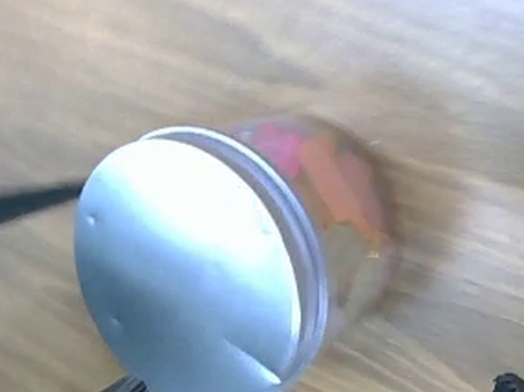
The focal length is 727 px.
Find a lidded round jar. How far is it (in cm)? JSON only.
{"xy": [196, 295], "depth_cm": 20.5}
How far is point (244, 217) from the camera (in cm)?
18.9
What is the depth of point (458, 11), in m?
0.213
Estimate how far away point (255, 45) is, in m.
0.248
